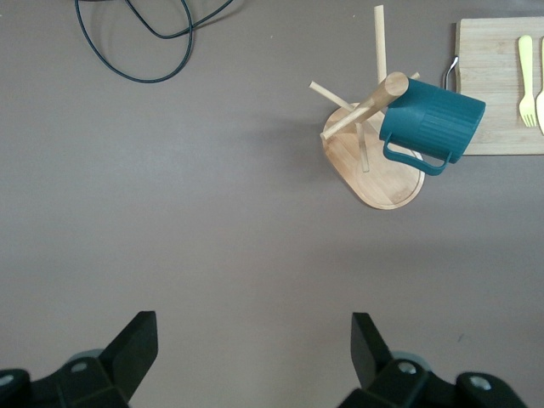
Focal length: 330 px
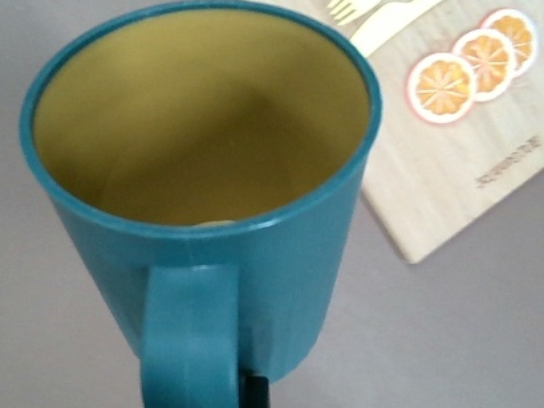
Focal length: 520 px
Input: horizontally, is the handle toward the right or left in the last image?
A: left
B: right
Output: A
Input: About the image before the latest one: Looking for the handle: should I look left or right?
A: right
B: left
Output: A
